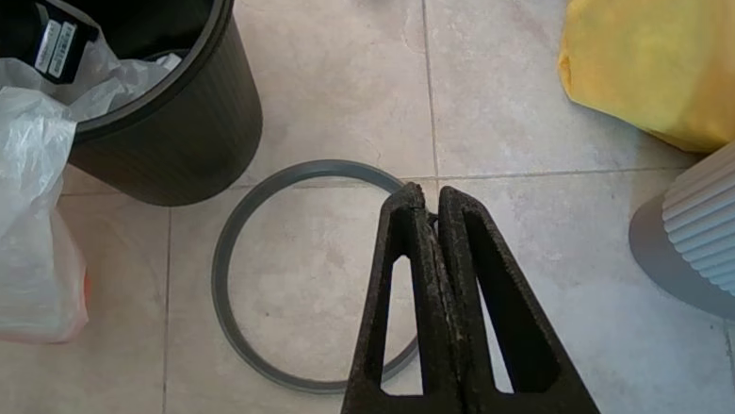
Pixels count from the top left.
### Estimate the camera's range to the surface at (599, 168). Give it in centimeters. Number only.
66.7

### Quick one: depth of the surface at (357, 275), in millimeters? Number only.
651

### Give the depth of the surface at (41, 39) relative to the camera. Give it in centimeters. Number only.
41.4

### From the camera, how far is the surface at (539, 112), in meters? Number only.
0.683

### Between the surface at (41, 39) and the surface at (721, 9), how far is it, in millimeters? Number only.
499

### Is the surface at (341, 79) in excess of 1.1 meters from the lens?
no

